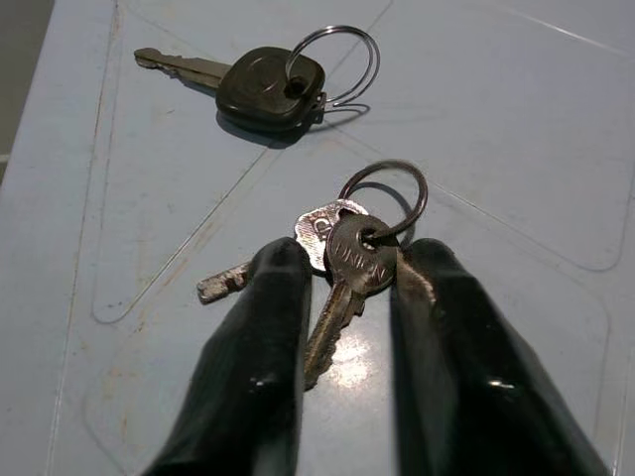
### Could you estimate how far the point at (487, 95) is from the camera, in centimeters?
15.2

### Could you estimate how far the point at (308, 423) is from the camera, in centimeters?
8.9

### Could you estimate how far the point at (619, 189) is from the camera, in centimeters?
13.0

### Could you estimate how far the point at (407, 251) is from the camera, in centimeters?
10.9

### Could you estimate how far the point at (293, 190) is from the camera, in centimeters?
12.5

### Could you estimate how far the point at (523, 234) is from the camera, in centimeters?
11.9

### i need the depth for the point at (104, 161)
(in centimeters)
12.8

